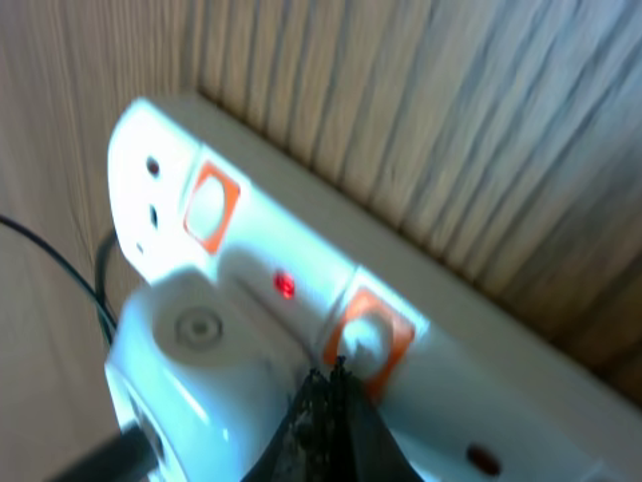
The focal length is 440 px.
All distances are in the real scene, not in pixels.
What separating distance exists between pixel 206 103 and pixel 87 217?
174 millimetres

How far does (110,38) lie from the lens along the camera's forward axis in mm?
168

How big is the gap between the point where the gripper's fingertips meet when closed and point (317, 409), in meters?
0.022

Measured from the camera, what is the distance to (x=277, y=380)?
8.7 cm

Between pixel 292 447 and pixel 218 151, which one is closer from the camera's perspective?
pixel 292 447

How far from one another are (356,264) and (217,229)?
41 millimetres

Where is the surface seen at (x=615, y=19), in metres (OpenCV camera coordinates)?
(0.044, -0.033, 0.062)

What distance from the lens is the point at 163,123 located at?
0.122m

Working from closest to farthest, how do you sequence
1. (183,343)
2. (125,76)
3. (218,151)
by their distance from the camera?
(183,343) < (218,151) < (125,76)

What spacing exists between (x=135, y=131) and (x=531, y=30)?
0.107 meters

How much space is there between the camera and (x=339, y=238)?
9.7 centimetres

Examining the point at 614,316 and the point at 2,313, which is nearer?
the point at 614,316

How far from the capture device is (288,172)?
0.371ft

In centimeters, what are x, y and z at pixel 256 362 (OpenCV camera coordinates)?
(-1.3, 2.4, 8.7)

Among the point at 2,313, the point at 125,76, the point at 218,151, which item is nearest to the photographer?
the point at 218,151

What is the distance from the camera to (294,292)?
10.1cm

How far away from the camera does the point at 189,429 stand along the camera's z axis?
0.081 metres

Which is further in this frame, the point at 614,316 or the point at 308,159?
the point at 308,159

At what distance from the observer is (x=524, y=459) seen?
0.246ft

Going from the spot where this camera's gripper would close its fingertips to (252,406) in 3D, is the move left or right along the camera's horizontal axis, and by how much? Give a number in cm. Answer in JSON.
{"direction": "left", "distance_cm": 1.7}

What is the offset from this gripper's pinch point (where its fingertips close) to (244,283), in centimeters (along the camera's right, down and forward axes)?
(-2.3, -2.4, 1.5)

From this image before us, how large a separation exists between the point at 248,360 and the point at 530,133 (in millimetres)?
68

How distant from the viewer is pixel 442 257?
9.8 centimetres

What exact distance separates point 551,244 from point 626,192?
0.016 m

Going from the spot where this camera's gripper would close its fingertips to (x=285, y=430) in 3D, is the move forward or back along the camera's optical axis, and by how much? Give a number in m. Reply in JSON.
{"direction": "back", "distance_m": 0.027}

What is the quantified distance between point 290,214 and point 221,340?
0.105ft

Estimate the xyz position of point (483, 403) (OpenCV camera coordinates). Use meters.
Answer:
(0.030, 0.030, 0.079)
